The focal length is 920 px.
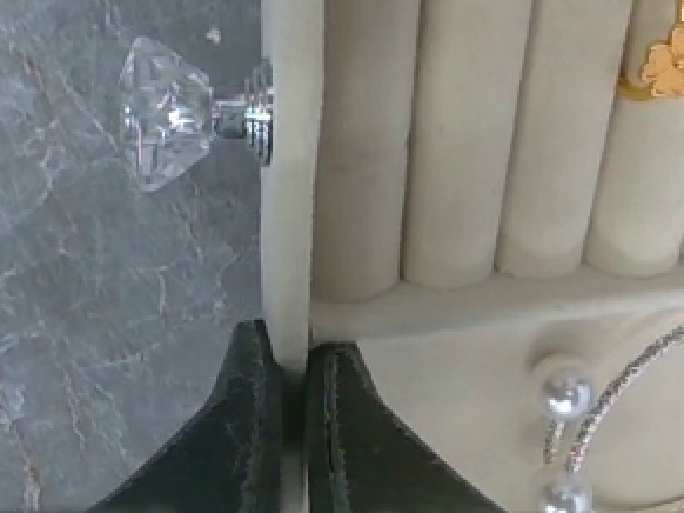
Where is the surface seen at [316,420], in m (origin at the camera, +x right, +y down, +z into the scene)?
(-0.003, 0.019, 0.106)

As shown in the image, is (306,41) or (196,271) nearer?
(306,41)

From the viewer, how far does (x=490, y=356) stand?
6.83 inches

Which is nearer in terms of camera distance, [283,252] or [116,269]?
[283,252]

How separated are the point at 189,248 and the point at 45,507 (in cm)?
8.9

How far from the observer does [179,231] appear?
8.54 inches

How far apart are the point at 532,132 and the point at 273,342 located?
67 mm

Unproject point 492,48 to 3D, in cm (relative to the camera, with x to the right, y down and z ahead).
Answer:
(2.6, -3.6, 15.9)

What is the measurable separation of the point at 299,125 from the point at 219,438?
42mm

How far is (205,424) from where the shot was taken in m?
0.102

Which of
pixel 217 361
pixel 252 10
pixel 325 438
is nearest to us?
pixel 325 438

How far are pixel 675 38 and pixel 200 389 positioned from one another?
145 mm

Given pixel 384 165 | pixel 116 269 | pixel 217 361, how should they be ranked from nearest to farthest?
pixel 384 165 < pixel 116 269 < pixel 217 361

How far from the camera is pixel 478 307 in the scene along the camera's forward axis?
0.534ft

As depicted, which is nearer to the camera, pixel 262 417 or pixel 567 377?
pixel 262 417

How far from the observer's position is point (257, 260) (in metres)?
0.226

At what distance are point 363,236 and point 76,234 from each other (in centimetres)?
7.9

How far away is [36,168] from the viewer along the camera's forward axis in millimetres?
200

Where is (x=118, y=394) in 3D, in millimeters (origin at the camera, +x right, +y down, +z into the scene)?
(-58, 35, 237)

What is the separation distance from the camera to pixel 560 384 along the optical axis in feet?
0.586

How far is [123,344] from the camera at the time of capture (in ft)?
0.754

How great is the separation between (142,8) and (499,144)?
0.261ft

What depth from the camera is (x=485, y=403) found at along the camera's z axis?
0.179 meters
